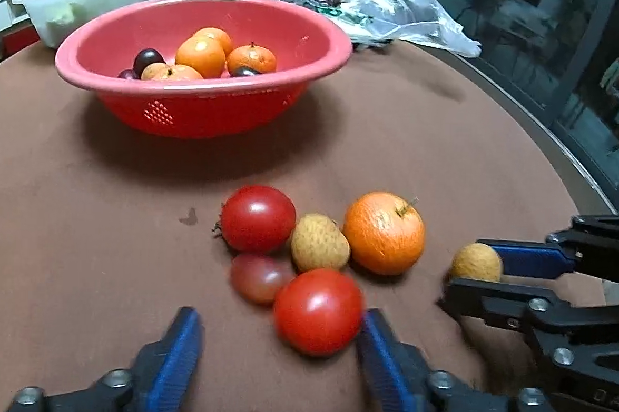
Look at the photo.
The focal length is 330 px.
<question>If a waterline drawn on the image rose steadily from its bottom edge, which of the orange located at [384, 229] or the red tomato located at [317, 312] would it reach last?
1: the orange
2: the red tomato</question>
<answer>1</answer>
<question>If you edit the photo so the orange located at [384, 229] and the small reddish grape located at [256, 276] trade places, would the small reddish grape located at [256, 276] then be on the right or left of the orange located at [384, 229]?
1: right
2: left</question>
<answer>1</answer>
